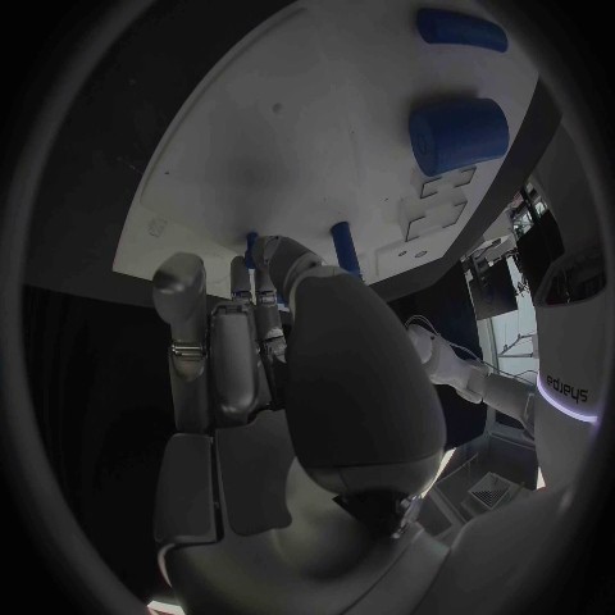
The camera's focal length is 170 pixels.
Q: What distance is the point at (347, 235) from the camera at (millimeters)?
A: Roughly 130 mm.
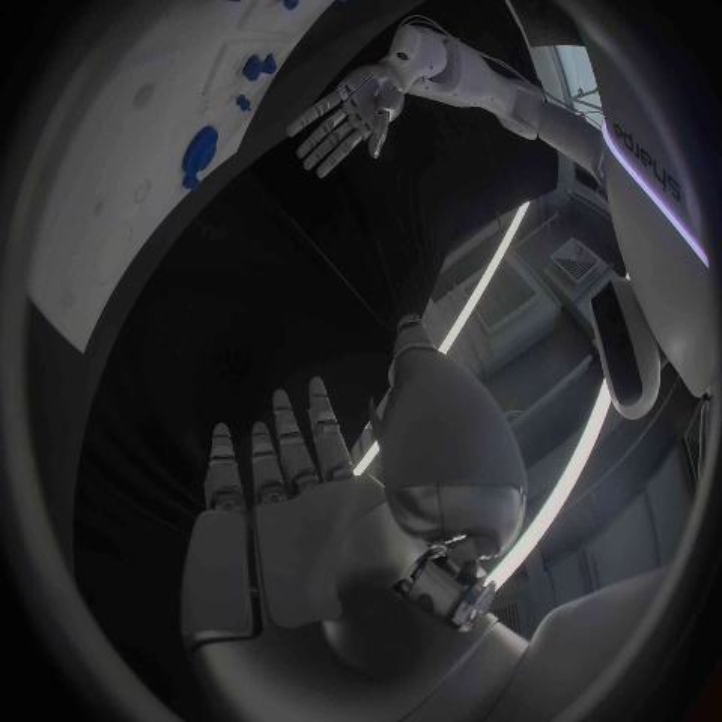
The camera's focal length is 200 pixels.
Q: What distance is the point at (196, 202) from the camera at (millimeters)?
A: Roughly 278 mm.
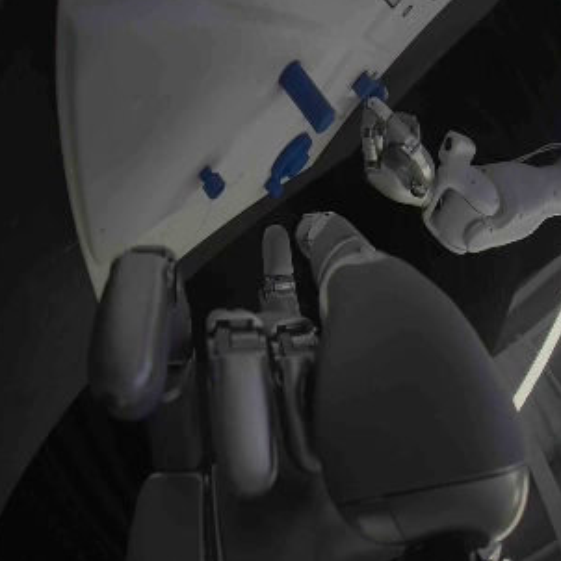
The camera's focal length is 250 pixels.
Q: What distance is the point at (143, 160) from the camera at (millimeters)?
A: Roughly 101 mm.
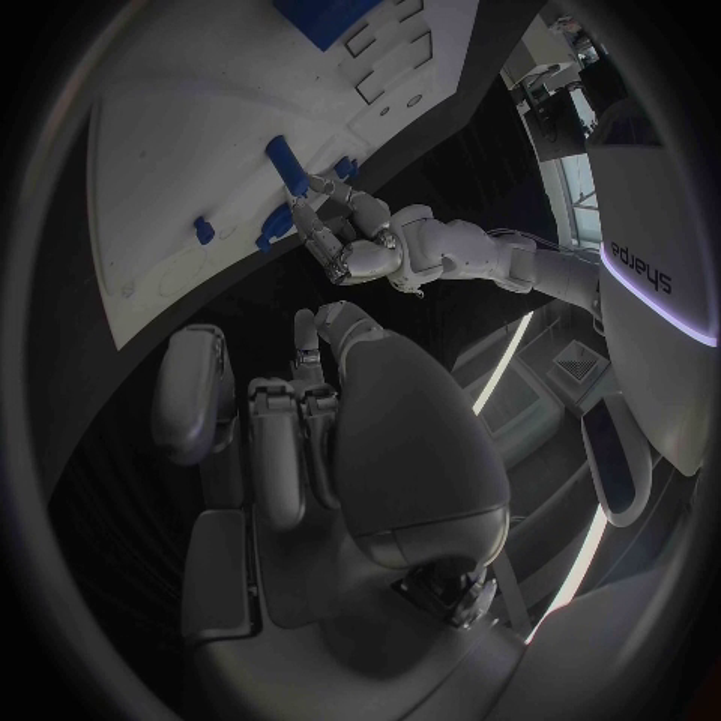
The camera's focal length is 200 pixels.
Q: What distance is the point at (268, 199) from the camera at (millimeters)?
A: Roughly 183 mm.
